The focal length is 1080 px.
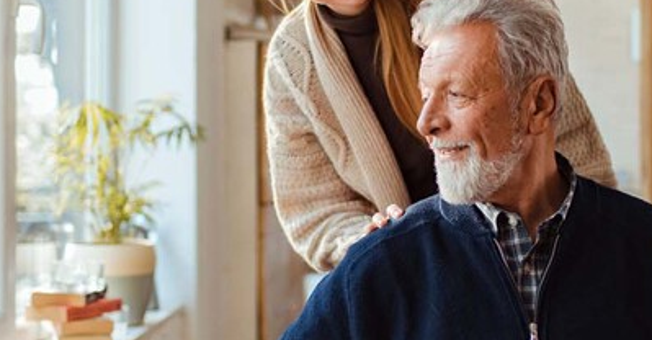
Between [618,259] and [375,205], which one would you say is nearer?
[618,259]

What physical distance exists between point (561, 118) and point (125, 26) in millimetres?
1979

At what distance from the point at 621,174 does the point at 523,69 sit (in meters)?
4.98

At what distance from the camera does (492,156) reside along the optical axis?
1588 mm

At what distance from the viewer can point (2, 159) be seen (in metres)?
2.46

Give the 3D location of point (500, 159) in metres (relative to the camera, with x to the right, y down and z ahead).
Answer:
(0.26, -0.02, 1.59)

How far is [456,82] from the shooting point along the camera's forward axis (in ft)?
5.18

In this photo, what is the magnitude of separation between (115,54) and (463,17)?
2013 millimetres

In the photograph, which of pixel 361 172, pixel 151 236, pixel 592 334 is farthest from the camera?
pixel 151 236

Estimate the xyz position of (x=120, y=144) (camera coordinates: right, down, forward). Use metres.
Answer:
(-0.60, -0.07, 3.22)

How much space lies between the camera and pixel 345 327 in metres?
1.59

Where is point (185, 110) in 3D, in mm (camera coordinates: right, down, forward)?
(-432, -184, 3371)

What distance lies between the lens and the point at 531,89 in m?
1.61

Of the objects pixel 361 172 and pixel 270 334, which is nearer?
pixel 361 172

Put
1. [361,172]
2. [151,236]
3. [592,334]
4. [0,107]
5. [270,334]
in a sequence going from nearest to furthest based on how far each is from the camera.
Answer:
[592,334] → [361,172] → [0,107] → [151,236] → [270,334]

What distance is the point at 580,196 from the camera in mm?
1632

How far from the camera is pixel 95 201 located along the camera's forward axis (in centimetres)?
314

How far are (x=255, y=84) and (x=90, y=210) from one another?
100cm

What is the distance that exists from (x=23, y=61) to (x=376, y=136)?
4.02ft

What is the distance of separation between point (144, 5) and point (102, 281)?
38.3 inches

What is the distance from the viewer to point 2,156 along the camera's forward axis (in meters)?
2.46

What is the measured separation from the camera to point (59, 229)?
312 cm

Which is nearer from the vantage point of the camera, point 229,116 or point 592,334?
point 592,334
